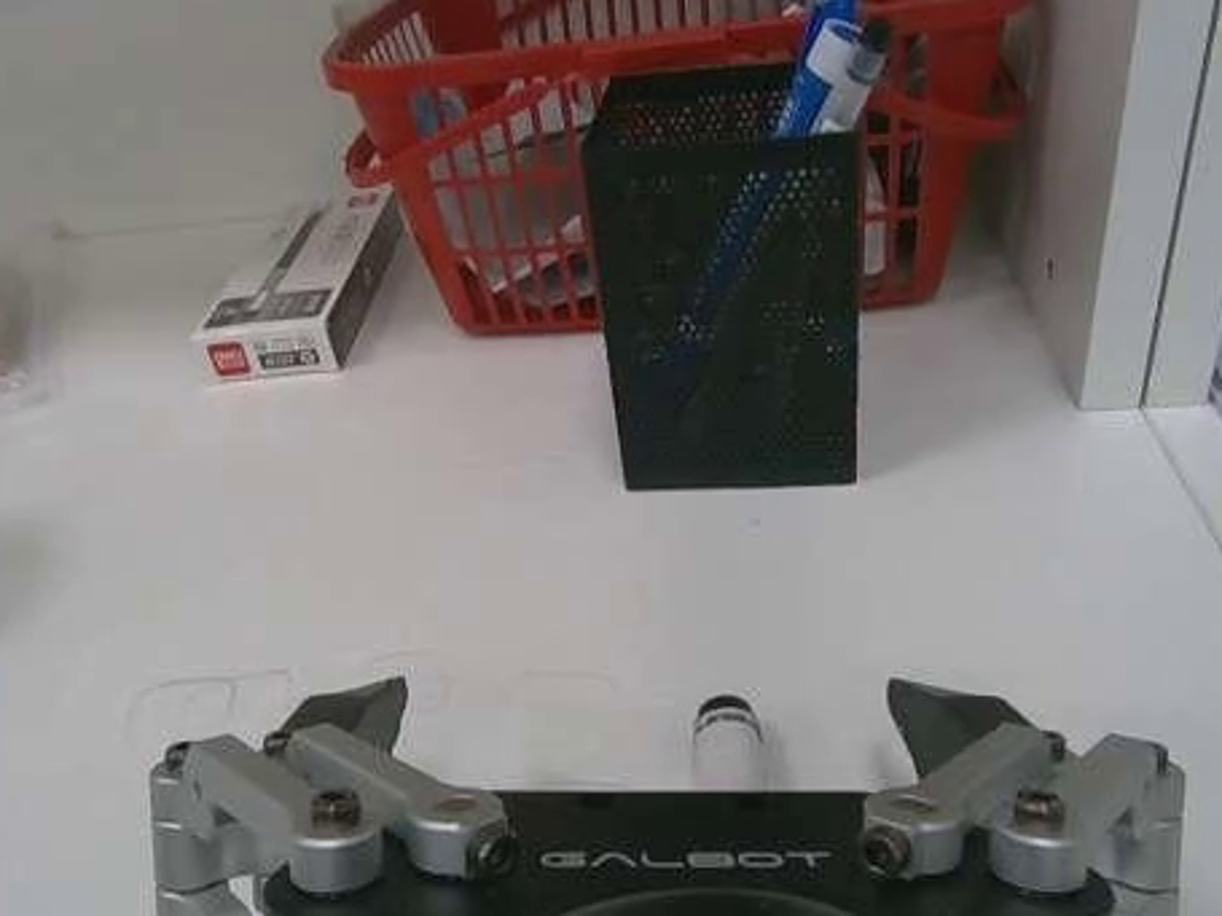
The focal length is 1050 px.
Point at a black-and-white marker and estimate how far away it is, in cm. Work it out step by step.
Position in the image: (726, 740)
Endpoints: (691, 742), (766, 742)
Span in pixels = 766 − 691 = 75 px
Physical span ≈ 1.7 cm
Depth = focal length × physical span ÷ span in pixels = 1050 × 1.7 ÷ 75 = 23.8 cm
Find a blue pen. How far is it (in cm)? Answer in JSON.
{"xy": [833, 55], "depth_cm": 25.8}
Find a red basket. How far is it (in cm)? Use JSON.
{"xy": [691, 55], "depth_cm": 32.8}
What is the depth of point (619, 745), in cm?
25.1
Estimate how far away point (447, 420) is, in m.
0.383
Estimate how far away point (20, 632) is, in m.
0.316
